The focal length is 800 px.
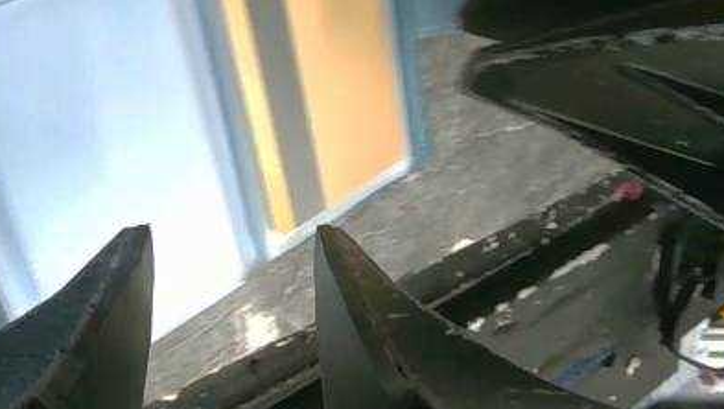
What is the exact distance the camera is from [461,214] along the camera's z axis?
0.305 metres

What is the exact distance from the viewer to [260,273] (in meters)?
0.242

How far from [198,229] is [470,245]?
0.462 ft

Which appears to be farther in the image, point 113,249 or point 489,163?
point 489,163

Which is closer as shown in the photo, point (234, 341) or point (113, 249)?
point (113, 249)

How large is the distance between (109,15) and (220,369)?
0.117 meters

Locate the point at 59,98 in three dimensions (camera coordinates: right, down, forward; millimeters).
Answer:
(-67, -23, 167)

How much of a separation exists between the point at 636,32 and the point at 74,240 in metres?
0.135

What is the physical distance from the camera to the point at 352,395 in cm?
9.8

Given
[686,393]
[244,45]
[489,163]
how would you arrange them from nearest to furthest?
[244,45], [489,163], [686,393]

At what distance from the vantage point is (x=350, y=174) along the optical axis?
9.49 inches

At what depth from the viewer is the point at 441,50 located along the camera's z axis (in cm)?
27.1

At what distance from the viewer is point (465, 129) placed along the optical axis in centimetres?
29.2

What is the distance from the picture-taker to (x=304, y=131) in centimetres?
22.3

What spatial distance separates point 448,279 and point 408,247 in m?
0.039

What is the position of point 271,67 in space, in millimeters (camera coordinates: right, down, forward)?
(-24, -36, 208)

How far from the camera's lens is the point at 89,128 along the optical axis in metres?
0.175

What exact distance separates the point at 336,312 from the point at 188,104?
0.098 meters

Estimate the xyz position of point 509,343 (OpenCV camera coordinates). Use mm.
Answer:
(60, 58, 356)

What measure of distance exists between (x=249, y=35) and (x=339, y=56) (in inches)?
1.29

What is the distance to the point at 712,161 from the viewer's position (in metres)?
0.211

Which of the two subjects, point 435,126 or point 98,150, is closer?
point 98,150

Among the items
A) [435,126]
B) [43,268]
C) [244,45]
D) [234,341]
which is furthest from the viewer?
[435,126]
